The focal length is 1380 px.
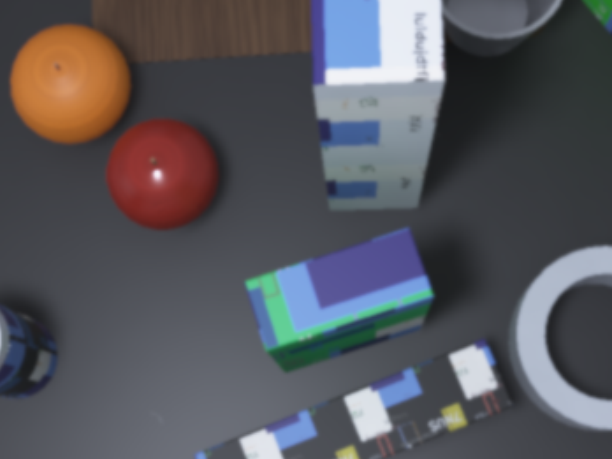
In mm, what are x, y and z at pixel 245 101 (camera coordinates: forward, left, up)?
(918, 40, 86)

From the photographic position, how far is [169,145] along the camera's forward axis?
0.849 meters

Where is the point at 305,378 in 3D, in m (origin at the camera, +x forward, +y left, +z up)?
(0.886, 0.001, -0.096)

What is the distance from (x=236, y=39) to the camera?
0.924 meters

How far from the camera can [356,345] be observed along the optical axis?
33.47 inches

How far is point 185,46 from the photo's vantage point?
3.034ft

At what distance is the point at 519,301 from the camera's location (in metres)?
0.876

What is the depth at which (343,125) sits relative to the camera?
675 millimetres

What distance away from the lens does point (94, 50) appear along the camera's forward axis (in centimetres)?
86.0

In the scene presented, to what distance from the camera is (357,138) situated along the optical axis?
2.302ft

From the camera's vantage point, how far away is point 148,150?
848 mm
